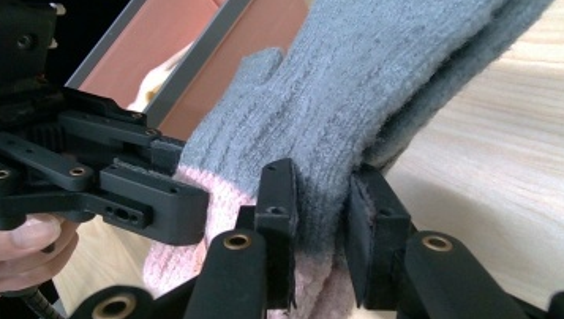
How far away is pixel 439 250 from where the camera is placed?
0.212 feet

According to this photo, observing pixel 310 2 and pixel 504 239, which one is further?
pixel 310 2

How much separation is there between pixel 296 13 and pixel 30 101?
22.8cm

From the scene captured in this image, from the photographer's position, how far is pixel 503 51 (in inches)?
3.46

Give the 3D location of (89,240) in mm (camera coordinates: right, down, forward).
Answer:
(-213, 90, 378)

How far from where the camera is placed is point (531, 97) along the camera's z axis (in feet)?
0.649

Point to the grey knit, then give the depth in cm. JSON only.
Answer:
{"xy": [389, 73], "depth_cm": 9.2}

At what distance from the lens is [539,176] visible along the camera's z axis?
17.7cm

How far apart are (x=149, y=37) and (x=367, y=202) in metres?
0.403

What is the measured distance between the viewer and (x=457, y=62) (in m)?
0.092

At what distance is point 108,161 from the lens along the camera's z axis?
170 millimetres

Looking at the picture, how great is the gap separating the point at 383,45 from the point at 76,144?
15.3cm

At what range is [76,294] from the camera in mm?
345

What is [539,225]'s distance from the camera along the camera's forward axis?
0.168 metres

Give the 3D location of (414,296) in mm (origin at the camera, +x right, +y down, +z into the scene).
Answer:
(24, 25, 63)

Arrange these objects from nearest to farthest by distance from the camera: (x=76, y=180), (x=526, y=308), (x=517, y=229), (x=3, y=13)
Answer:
(x=526, y=308) → (x=76, y=180) → (x=3, y=13) → (x=517, y=229)

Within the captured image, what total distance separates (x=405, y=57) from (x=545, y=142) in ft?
0.470
